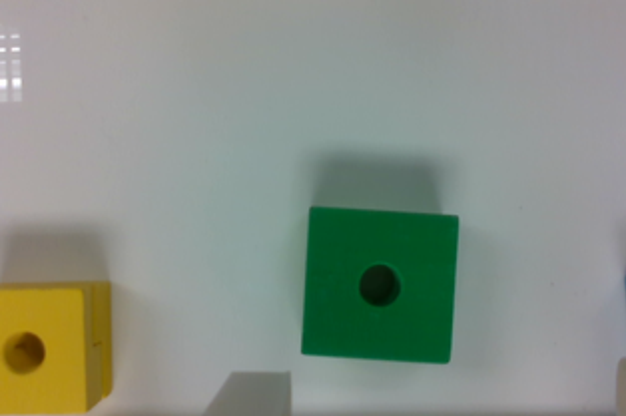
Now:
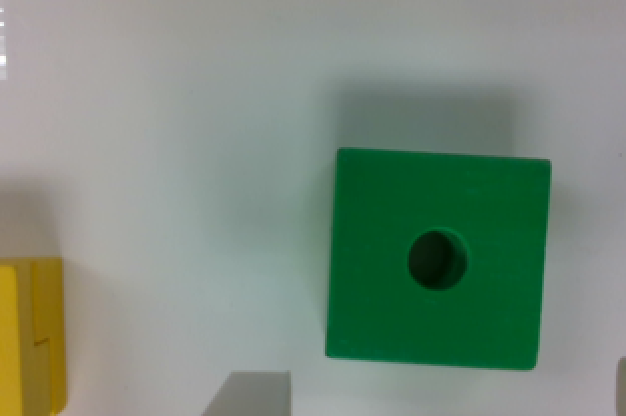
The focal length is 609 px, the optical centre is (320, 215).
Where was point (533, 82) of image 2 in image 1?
[454, 154]
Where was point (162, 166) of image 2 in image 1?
[184, 214]
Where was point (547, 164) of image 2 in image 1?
[456, 218]
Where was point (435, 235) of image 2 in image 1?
[380, 267]
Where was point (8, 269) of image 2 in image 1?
[78, 292]
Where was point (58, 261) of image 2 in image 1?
[108, 284]
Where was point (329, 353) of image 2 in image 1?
[304, 351]
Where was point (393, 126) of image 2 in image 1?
[353, 185]
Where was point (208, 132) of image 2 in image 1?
[217, 190]
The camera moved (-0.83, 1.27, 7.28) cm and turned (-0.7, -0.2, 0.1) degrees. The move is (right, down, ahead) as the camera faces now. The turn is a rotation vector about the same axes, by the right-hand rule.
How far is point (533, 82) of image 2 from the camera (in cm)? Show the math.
Same point in image 1: (454, 154)
Lens distortion: small
With the camera's turn undone = (454, 154) rotated by (0.7, 0.2, -0.1) degrees = (456, 146)
Shift in x = 456 - 533 = -77 px
Pixels from centre = 456 - 320 = 136 px
Depth = (focal length * move right - pixels from centre * move ahead) / shift = (609 * (-0.83) - 136 * 7.28) / (-77) = (-505.47 - 990.08) / (-77) = -1495.55 / (-77) = 19.4 cm
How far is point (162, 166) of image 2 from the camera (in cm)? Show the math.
Same point in image 1: (184, 214)
Lens distortion: small
With the camera's turn undone = (184, 214) rotated by (0.7, 0.2, -0.1) degrees = (186, 207)
Shift in y = 207 - 166 = 41 px
Pixels from centre = 207 - 215 = -8 px
Depth = (focal length * move down - pixels from centre * move ahead) / shift = (609 * 1.27 - (-8) * 7.28) / 41 = (773.43 - (-58.24)) / 41 = 831.67 / 41 = 20.3 cm
